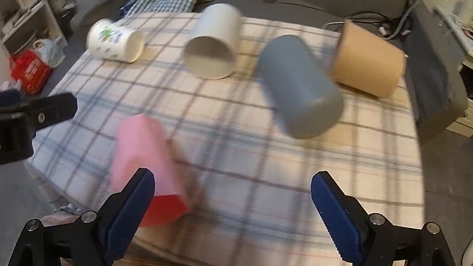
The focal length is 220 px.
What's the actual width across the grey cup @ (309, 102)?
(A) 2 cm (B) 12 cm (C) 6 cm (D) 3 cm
C
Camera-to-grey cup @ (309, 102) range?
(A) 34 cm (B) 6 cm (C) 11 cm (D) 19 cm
D
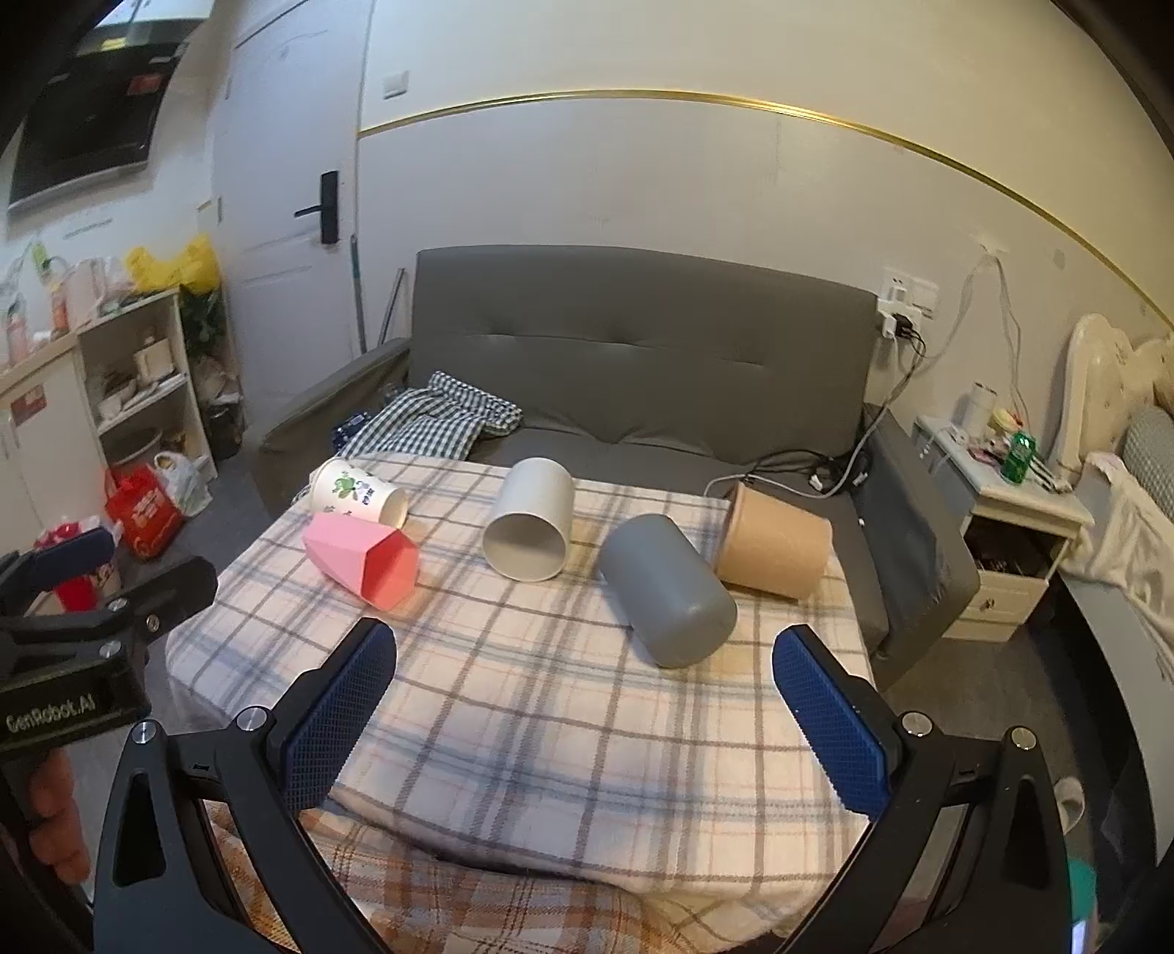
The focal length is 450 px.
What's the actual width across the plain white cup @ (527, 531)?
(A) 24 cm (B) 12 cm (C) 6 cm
C
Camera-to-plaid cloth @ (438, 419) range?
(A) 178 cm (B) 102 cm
B
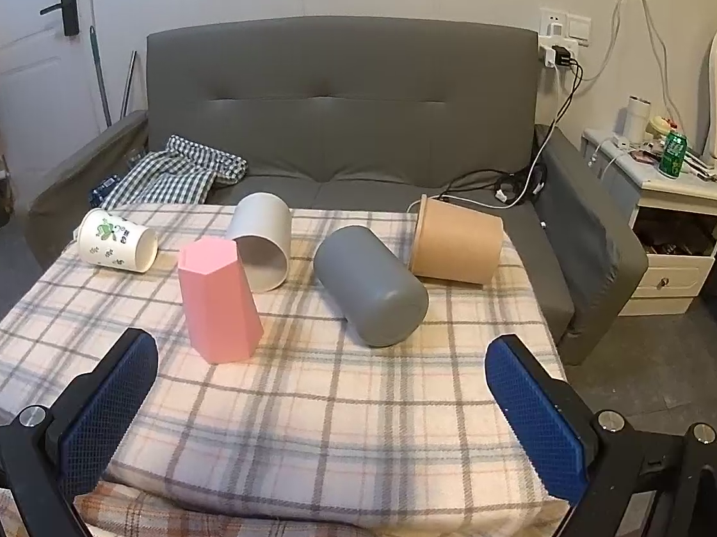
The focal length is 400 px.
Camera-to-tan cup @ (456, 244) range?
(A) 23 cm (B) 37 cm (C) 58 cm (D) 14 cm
B
